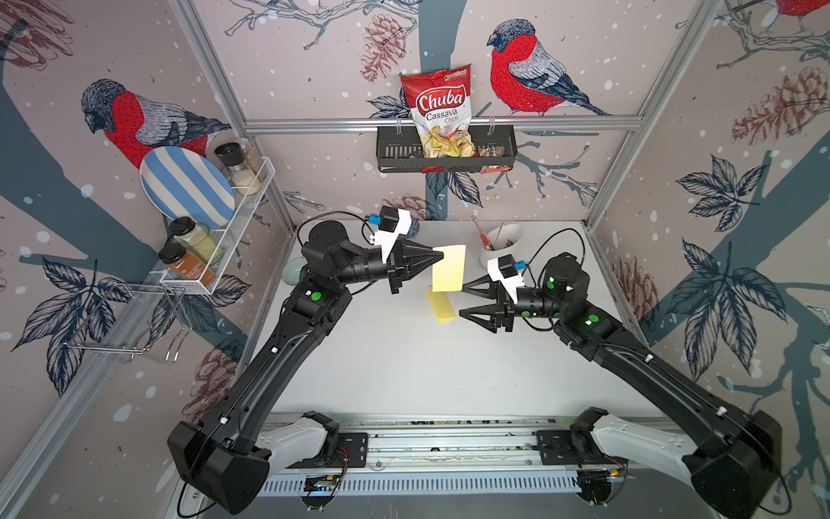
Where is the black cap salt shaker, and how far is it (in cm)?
(246, 184), 84.7 cm
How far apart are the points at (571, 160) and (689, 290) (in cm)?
53.7
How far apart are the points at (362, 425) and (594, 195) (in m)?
1.122
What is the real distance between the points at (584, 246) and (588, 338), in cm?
15.7
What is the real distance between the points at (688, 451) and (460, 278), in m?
0.437
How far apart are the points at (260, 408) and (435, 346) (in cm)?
58.2
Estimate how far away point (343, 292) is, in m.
0.515
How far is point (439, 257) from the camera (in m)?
0.570
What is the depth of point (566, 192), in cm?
120.2
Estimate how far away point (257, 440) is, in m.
0.422
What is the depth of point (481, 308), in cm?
59.0
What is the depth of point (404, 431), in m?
0.784
